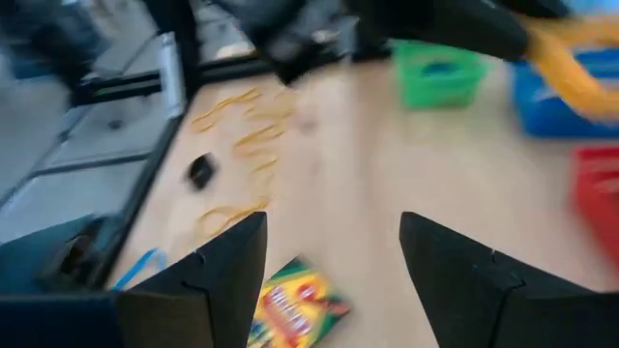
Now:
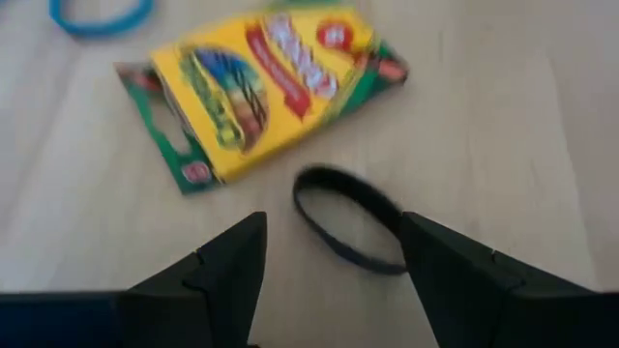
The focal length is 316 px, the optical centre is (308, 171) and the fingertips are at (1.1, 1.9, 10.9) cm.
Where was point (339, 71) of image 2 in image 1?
[312, 315]
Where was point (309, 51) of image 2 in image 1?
[294, 306]
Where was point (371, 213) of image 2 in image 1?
out of view
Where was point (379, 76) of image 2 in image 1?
[333, 314]
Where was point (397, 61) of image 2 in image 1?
[344, 301]
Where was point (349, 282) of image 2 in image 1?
out of view
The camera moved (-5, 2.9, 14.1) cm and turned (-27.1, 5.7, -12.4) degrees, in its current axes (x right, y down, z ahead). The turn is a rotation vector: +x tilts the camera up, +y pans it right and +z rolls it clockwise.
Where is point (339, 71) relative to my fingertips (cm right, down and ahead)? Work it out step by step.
Same point in image 1: (312, 315)
Lens distortion: small
With the camera's turn undone = (312, 315) rotated by (27.1, -5.7, 12.4) degrees = (268, 152)
Shift in y = 152 − 71 = 81 px
Pixels from centre = 152 − 171 = -19 px
Depth = (focal length × move down − pixels from centre × move ahead) / shift = (316 × 2.9 − (-19) × 14.1) / 81 = (916.4 − (-267.9)) / 81 = 1184.3 / 81 = 14.6 cm
Right of the camera = (x − centre x) × depth / focal length = (339 − 308) × 14.6 / 316 = 1.4 cm
Down from the camera = (y − centre y) × depth / focal length = (71 − 171) × 14.6 / 316 = -4.6 cm
Offset = (right, down, depth) − fingertips = (1.4, -4.6, 14.6) − (1.1, 1.9, 10.9) = (0.3, -6.5, 3.7) cm
Between the fingers? no
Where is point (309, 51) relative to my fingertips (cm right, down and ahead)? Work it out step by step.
Same point in image 1: (294, 306)
Lens distortion: small
With the camera's turn undone = (294, 306) rotated by (27.1, -5.7, 12.4) degrees = (253, 142)
Shift in y = 142 − 51 = 91 px
Pixels from centre = 142 − 171 = -29 px
Depth = (focal length × move down − pixels from centre × move ahead) / shift = (316 × 2.9 − (-29) × 14.1) / 91 = (916.4 − (-408.9)) / 91 = 1325.3 / 91 = 14.6 cm
Right of the camera = (x − centre x) × depth / focal length = (309 − 308) × 14.6 / 316 = 0.0 cm
Down from the camera = (y − centre y) × depth / focal length = (51 − 171) × 14.6 / 316 = -5.5 cm
Offset = (right, down, depth) − fingertips = (0.0, -5.5, 14.6) − (1.1, 1.9, 10.9) = (-1.1, -7.4, 3.7) cm
Between the fingers? no
